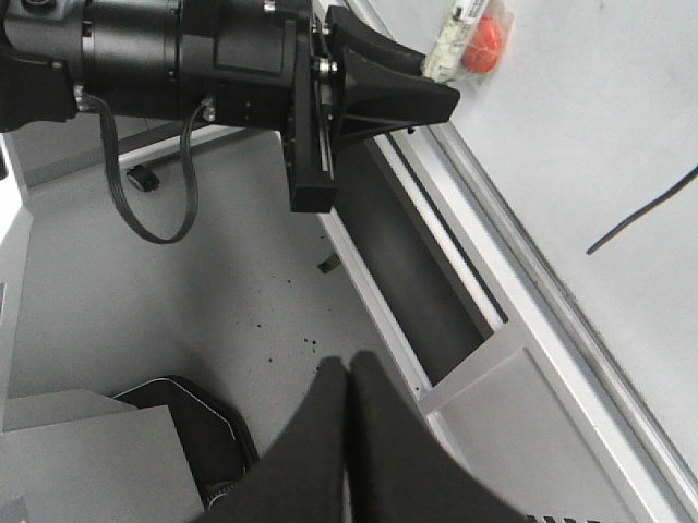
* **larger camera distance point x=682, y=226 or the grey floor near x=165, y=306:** the grey floor near x=165, y=306
